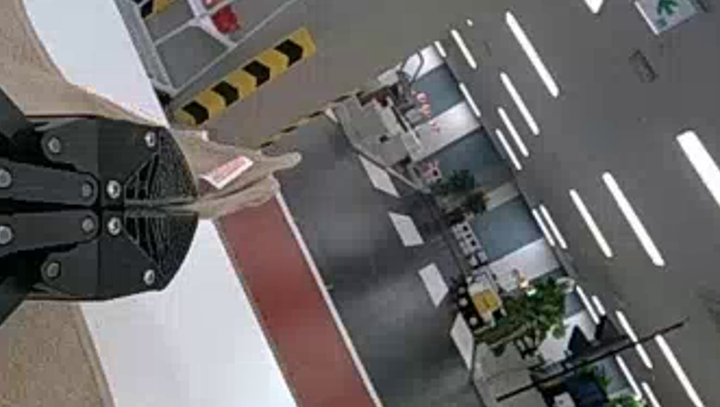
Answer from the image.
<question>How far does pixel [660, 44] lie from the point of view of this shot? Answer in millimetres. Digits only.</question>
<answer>3259</answer>
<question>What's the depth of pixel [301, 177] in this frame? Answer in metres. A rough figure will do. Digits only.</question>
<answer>4.07</answer>
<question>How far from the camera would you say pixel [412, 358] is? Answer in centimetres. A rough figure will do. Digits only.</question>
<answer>433</answer>
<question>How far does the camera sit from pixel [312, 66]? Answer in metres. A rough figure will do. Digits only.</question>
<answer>2.43</answer>
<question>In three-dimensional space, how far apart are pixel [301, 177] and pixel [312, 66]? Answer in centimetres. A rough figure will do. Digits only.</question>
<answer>173</answer>
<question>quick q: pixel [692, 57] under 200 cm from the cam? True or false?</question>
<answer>false</answer>
